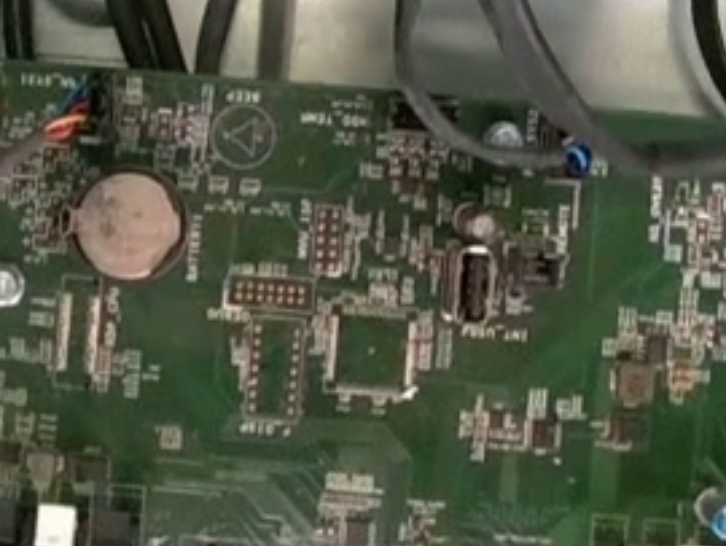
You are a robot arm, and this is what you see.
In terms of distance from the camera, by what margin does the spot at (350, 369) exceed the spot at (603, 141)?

Around 3.3 centimetres deeper.

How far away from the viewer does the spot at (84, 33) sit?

Close to 21.8 centimetres.

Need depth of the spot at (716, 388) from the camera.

About 21.6 centimetres from the camera.

